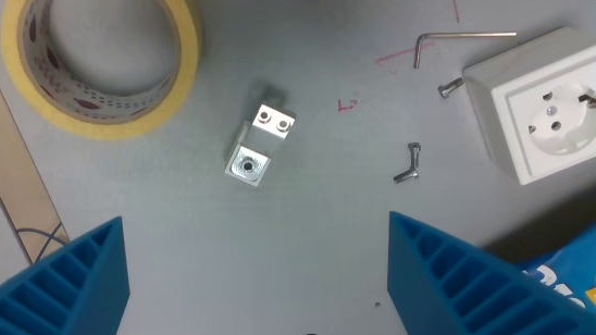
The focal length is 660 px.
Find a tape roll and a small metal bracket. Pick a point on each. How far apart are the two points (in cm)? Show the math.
Tape roll: at (75, 106), depth: about 37.5 cm
Small metal bracket: at (259, 140), depth: about 40.2 cm
Gap across the image: about 10.6 cm
Depth gap = 40.2 - 37.5 = 2.7 cm
Straight-line distance = sqrt(gap across the image^2 + depth gap^2) = sqrt(10.6^2 + 2.7^2) = 10.9 cm
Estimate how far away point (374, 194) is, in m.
0.450
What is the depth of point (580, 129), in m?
0.387
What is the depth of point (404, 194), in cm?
45.0
